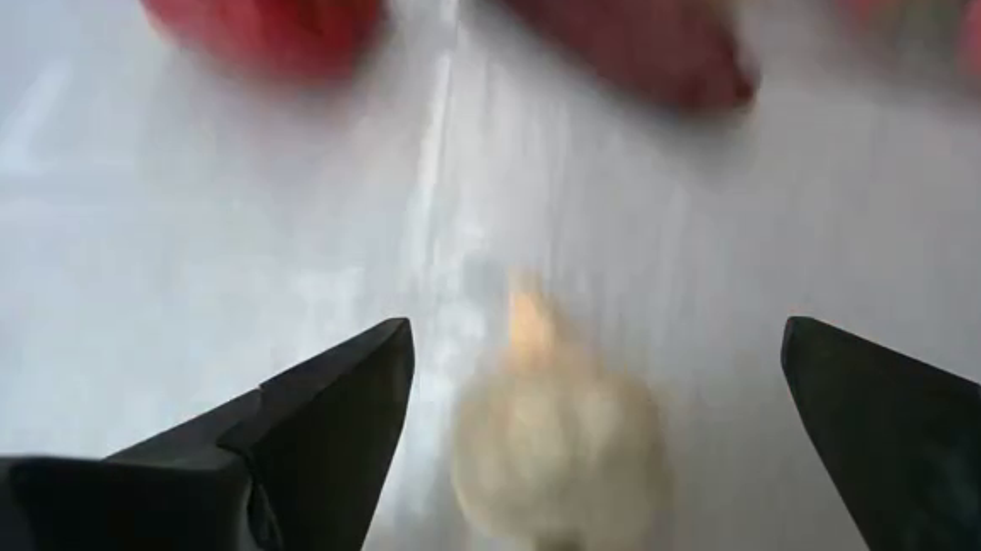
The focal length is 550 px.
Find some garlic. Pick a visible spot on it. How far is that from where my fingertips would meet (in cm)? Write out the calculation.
Where the fingertips would meet: at (598, 346), depth ≈ 11.0 cm
Garlic: at (551, 432), depth ≈ 14.2 cm
Forward = object depth - fingertip depth = 14.2 - 11.0 = 3.2 cm
Right of the fingertips ≈ -0.9 cm
Down from the fingertips ≈ 2.8 cm
Distance = √(forward² + right² + down²) = √(3.2² + (-0.9)² + 2.8²) = 4.3 cm
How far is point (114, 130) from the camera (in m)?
0.192
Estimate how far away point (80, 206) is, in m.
0.179
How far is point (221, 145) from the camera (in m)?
0.188
